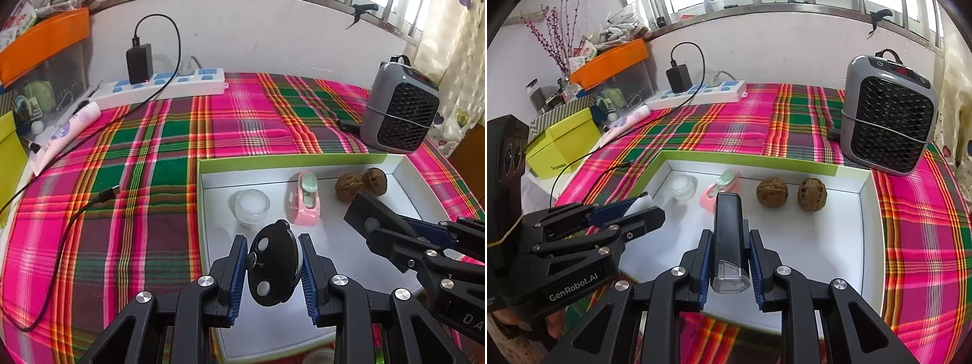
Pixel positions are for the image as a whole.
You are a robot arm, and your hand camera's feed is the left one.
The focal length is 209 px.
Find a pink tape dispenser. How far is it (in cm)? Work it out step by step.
Location: (304, 201)
Endpoints: (294, 198), (319, 198)
Size in pixels = 319 - 294 = 25 px
Actual size ≈ 2.1 cm
Distance from the camera = focal length * actual size / size in pixels = 209 * 2.1 / 25 = 17.6 cm
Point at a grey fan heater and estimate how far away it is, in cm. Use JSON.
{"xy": [401, 108], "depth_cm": 22.2}
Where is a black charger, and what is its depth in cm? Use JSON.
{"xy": [140, 64], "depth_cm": 24.9}
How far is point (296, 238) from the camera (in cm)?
10.8
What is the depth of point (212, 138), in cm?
23.5
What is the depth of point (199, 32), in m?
0.36
